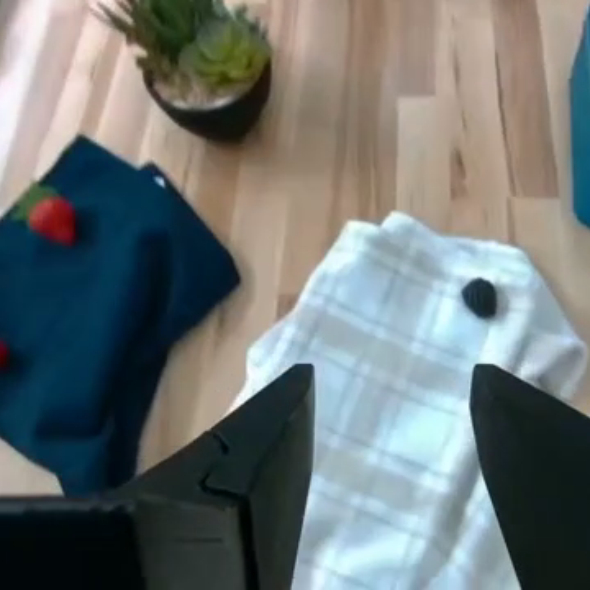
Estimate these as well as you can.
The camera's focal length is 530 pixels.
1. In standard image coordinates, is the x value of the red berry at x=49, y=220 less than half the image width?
yes
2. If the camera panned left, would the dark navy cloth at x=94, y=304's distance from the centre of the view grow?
no
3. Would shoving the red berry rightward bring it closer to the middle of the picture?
yes
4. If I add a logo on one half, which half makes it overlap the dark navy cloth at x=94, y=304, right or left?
left
